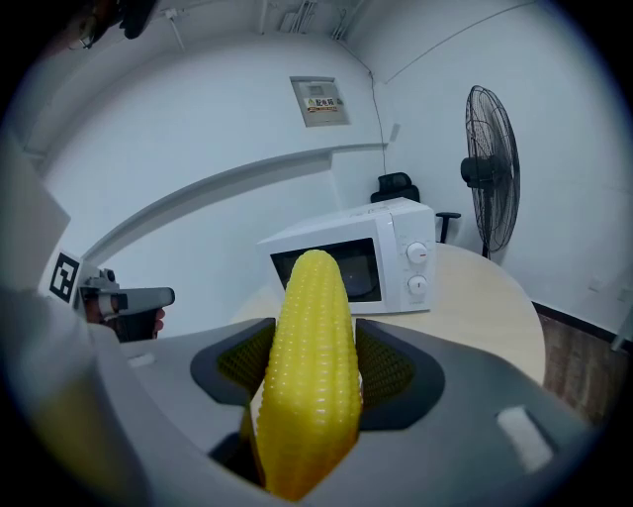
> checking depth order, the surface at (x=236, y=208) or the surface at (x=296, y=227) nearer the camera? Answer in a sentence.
The closer one is the surface at (x=296, y=227).
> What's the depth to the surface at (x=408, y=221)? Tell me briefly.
Depth: 25.6 cm.
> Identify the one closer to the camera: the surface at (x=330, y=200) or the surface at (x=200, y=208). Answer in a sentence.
The surface at (x=200, y=208) sits closer.
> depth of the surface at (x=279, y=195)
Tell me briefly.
Approximately 119.9 cm.
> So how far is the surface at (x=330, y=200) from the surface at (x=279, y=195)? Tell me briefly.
Around 47.5 cm, point to point.
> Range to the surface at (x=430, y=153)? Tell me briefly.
Somewhere near 98.4 cm.
